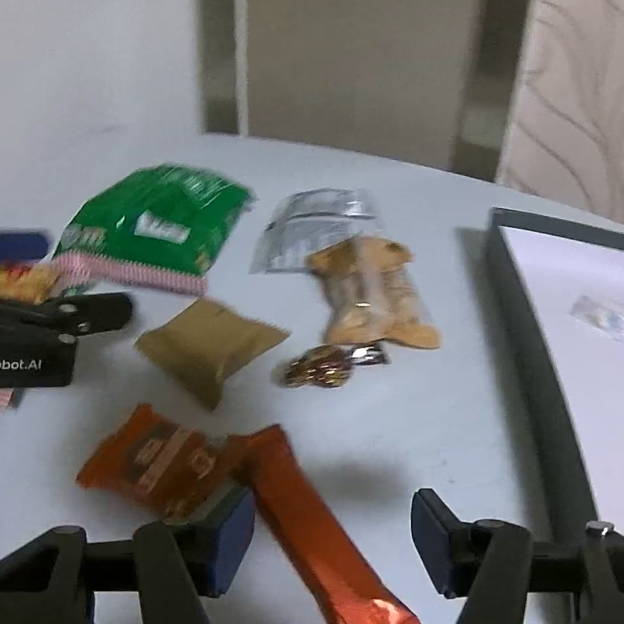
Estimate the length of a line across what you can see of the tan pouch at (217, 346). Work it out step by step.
Real size ≈ 4.6 cm
Edges: (182, 310), (241, 370)
Apparent size = √((241 - 182)² + (370 - 310)²) = 84 px
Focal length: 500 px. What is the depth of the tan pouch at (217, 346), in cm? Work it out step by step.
Distance = focal length × real size / apparent size = 500 × 4.6 / 84 = 27.4 cm
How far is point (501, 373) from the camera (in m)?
0.281
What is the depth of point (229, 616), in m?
0.183
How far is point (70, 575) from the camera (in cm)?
6.9
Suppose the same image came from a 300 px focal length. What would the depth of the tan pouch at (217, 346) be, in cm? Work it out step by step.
Distance = focal length × real size / apparent size = 300 × 4.6 / 84 = 16.4 cm
